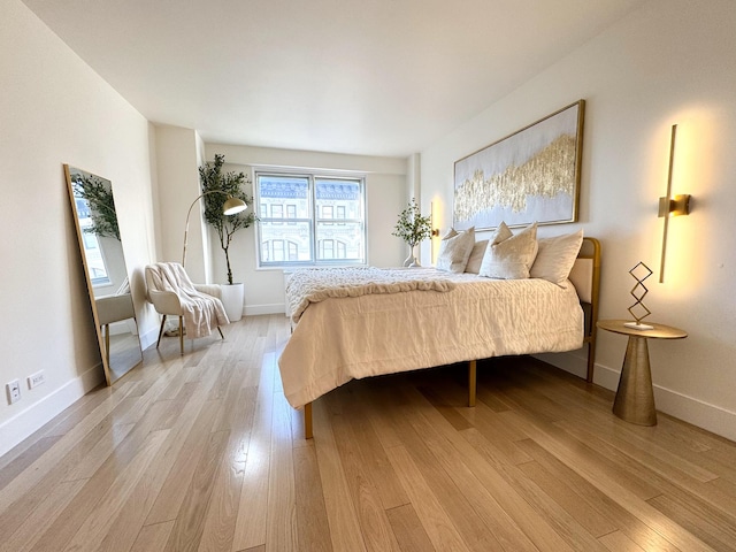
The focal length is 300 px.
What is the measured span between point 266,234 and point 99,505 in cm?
397

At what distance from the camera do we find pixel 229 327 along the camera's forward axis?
3.95m

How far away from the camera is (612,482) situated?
50.7 inches

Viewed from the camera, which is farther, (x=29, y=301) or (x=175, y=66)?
(x=175, y=66)

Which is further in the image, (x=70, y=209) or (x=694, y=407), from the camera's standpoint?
(x=70, y=209)

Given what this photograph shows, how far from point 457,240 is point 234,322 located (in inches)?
123

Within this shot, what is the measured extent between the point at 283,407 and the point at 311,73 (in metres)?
2.60

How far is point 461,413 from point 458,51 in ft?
8.37

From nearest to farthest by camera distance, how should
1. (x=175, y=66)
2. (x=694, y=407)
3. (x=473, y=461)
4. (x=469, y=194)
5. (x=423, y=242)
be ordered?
(x=473, y=461), (x=694, y=407), (x=175, y=66), (x=469, y=194), (x=423, y=242)

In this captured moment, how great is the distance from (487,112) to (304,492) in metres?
3.65

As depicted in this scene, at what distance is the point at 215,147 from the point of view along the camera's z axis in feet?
14.0

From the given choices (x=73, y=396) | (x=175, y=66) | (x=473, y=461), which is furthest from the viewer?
(x=175, y=66)

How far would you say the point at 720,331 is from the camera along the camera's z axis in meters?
1.61

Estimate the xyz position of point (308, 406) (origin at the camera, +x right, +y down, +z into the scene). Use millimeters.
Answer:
(-319, 703, 1627)

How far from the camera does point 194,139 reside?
374cm

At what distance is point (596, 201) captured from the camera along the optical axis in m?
2.20

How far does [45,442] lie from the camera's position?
5.30ft

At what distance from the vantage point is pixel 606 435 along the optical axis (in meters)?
1.62

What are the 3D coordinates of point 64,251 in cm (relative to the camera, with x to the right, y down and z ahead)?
(-210, -17, 209)

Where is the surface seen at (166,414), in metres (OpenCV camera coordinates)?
(-1.25, 0.86, 1.88)

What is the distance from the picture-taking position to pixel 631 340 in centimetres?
175

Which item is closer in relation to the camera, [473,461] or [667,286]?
[473,461]

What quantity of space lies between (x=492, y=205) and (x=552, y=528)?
2738 millimetres
